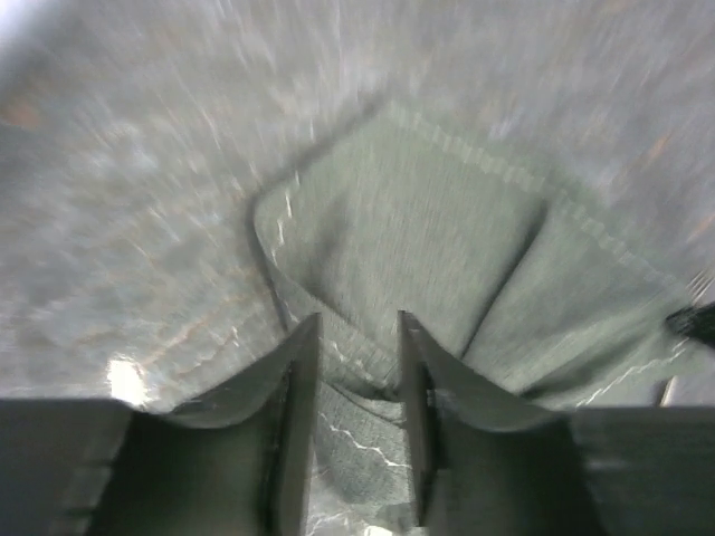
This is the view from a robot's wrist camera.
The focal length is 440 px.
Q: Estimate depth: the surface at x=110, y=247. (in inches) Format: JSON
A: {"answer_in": 11.2}
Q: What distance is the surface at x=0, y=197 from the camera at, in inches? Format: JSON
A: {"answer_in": 10.5}
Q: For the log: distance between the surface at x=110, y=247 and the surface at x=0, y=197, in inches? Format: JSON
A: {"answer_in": 2.7}
